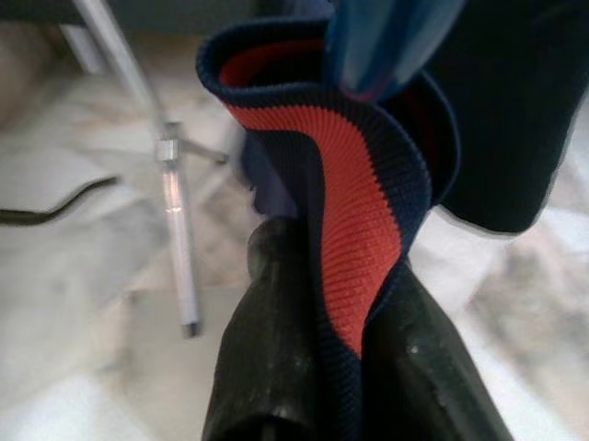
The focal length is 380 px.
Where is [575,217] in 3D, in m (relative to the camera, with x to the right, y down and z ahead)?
(0.708, -0.006, 0.947)

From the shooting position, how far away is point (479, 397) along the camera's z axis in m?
0.053

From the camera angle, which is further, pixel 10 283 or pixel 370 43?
pixel 10 283

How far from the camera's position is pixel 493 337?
776mm

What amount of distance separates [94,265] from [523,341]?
92.6 centimetres

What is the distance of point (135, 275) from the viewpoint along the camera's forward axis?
0.793m

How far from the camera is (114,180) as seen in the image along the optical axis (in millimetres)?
890

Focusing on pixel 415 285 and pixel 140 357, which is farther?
pixel 140 357

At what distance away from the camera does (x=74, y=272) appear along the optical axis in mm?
793

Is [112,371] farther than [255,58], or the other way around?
[112,371]

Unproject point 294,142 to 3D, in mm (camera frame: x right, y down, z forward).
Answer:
(-1, -13, 65)

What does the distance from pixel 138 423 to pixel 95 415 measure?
0.264ft

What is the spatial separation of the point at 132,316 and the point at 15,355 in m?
0.227

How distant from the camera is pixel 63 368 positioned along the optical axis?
0.704m

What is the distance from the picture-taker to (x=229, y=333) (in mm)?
61

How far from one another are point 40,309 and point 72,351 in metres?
0.121

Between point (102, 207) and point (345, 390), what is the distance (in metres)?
0.939

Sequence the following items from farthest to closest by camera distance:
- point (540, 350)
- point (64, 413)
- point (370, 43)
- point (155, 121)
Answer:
1. point (540, 350)
2. point (64, 413)
3. point (155, 121)
4. point (370, 43)

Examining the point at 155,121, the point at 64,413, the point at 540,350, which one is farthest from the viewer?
the point at 540,350

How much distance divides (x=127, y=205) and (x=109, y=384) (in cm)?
39.3

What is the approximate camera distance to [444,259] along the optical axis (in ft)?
2.825

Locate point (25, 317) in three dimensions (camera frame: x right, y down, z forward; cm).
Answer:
(-55.7, 20.0, 75.3)

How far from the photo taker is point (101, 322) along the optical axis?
29.43 inches
